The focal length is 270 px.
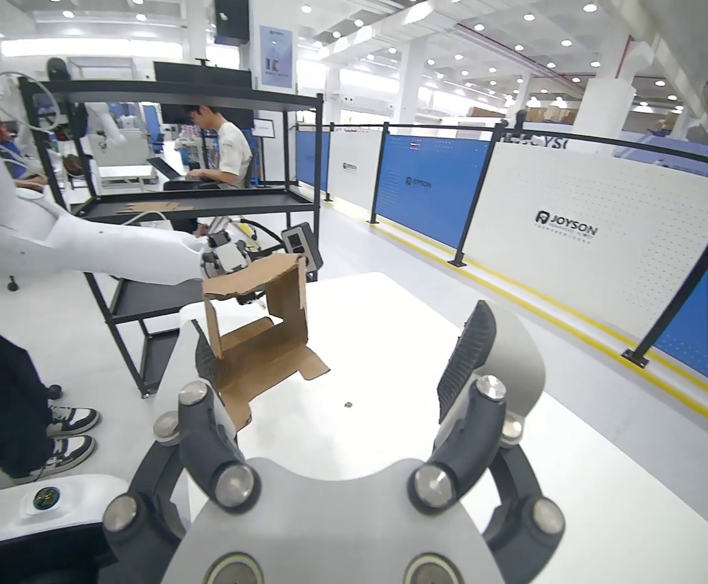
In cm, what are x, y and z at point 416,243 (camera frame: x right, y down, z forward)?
(78.6, -46.1, 272.0)

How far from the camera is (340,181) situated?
12.324 ft

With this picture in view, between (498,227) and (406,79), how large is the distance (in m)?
3.27

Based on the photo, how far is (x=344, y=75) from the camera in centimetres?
444.2

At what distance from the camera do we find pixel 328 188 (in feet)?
13.16

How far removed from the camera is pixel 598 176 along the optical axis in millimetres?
1468

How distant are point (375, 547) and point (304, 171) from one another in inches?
169.48

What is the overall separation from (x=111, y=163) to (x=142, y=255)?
266.9 centimetres

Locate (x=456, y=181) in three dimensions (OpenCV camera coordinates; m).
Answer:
(1.039, -0.963, 2.320)

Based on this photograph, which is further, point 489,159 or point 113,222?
point 489,159

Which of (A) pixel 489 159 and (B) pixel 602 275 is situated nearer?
(B) pixel 602 275

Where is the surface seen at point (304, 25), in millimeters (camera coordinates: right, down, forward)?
(-490, -3840, 3636)

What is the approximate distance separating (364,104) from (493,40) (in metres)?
2.15

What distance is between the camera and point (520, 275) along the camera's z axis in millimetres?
1997

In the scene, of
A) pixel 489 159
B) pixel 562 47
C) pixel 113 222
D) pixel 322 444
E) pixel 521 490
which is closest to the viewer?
pixel 521 490

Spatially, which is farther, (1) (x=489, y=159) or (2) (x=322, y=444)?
(1) (x=489, y=159)

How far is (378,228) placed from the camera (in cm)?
309.7

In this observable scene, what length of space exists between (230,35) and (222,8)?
0.945 ft

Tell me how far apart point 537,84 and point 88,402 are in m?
6.87

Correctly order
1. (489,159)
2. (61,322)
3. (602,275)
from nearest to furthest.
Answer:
(61,322), (602,275), (489,159)

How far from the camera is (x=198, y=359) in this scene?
9.6 centimetres

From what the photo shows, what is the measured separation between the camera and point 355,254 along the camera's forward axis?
2.43 meters

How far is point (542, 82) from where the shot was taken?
165.88 inches
